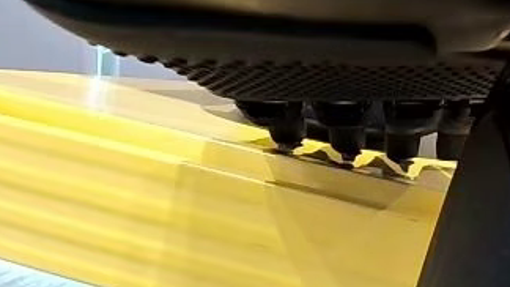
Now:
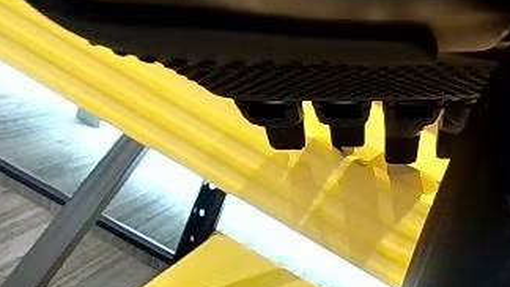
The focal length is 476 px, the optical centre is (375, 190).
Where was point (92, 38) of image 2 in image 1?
on the gripper
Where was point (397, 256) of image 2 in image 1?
out of view
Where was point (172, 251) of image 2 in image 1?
out of view
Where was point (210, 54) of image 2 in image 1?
on the gripper
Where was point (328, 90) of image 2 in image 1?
on the gripper
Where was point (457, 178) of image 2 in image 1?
on the gripper
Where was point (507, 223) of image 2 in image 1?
on the gripper
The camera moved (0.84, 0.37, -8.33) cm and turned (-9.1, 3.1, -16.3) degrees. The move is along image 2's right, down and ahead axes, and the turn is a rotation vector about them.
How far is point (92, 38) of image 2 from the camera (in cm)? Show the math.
Match in image 1: it moves with the camera, so can't triangulate
Estimated depth ≈ 6.5 cm
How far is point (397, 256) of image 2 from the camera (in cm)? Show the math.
Match in image 1: out of view, so can't triangulate
Estimated depth ≈ 22.7 cm
